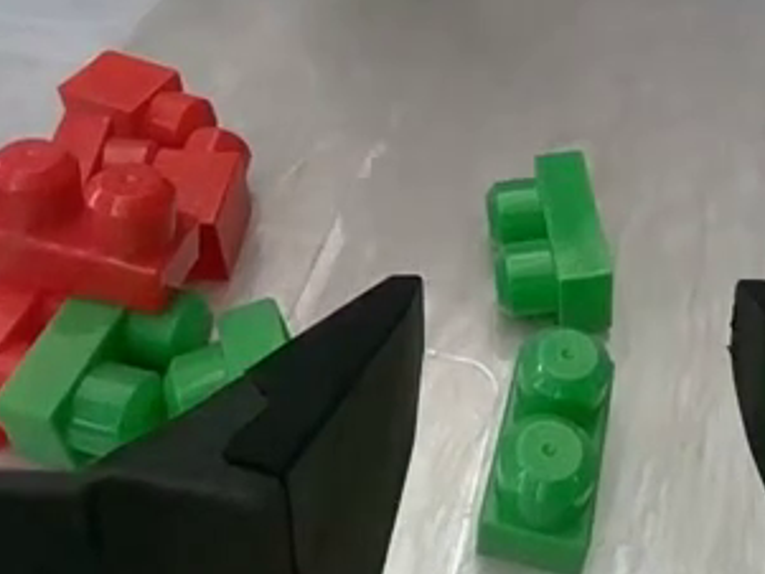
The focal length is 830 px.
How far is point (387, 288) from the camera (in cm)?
10.2
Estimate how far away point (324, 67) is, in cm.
41.8
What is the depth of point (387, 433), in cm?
8.5
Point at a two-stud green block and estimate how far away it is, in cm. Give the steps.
Position in the image: (555, 265)
Opposite edges: (494, 252), (605, 238)
Size in pixels = sqrt((605 - 494)^2 + (252 - 238)^2) = 112 px
Real size: about 4.1 cm
Depth = focal length * real size / size in pixels = 830 * 4.1 / 112 = 30.4 cm
